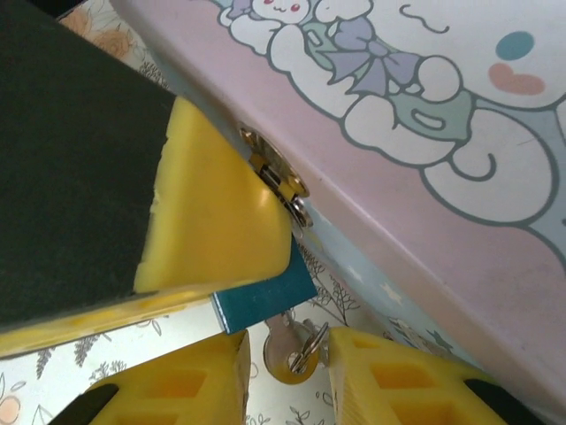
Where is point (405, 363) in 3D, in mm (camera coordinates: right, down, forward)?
(25, 31, 71)

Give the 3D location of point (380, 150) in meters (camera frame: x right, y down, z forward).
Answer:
(0.018, -0.011, 0.064)

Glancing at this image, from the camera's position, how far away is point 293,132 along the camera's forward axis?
2.65 inches

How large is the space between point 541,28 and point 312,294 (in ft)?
0.239

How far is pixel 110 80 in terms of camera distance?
5.8cm

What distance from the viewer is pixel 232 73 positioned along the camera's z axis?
0.254 feet

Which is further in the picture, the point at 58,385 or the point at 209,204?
the point at 58,385

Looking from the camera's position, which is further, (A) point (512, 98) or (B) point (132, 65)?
(B) point (132, 65)

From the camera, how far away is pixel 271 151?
0.075m

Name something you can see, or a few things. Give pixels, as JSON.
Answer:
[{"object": "key", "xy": [283, 351]}]

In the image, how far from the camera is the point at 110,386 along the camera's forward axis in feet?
0.211

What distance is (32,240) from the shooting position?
0.151ft

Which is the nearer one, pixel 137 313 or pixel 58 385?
pixel 137 313

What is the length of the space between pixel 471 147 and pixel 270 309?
0.174 ft

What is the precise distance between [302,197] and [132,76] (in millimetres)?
41

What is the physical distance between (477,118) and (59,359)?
17.6 cm

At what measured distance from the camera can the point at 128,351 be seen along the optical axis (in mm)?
143

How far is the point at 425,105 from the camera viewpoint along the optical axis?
6.7 centimetres
